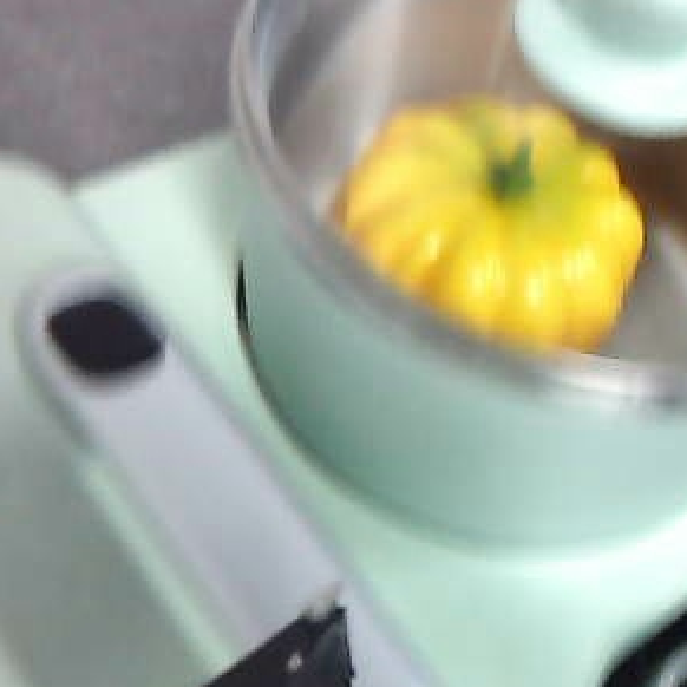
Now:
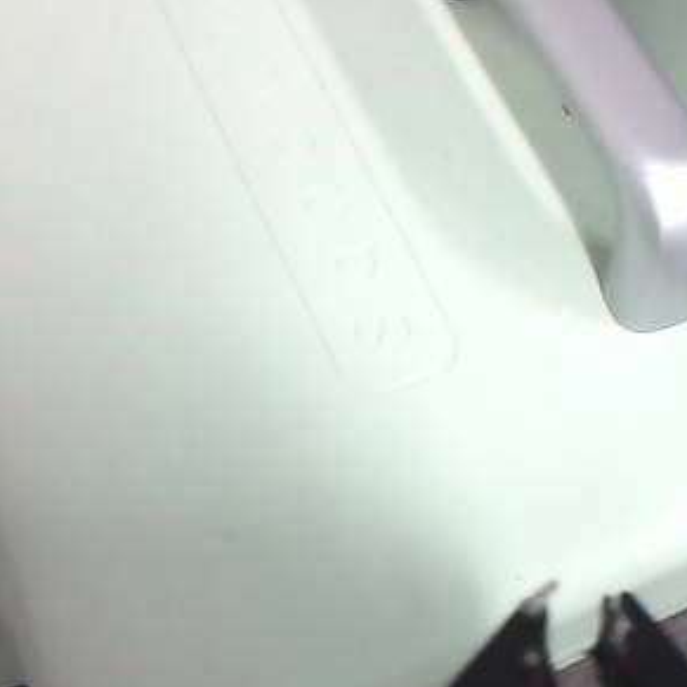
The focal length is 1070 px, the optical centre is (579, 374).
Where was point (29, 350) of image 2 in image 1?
out of view
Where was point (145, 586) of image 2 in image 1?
out of view
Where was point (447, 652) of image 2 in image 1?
out of view
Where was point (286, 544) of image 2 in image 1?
out of view
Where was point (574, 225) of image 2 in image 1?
out of view
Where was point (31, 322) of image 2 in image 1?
out of view
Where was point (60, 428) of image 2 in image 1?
out of view
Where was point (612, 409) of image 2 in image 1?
out of view
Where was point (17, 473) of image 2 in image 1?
out of view
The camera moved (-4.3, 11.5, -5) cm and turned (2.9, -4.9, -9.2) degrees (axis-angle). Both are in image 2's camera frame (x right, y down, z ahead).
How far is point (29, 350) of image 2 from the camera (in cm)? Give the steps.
Match in image 1: out of view, so can't triangulate
Depth by eye ~ 20.6 cm
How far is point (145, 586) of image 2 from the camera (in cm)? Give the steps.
Match in image 1: out of view, so can't triangulate
Depth by eye ~ 18.9 cm
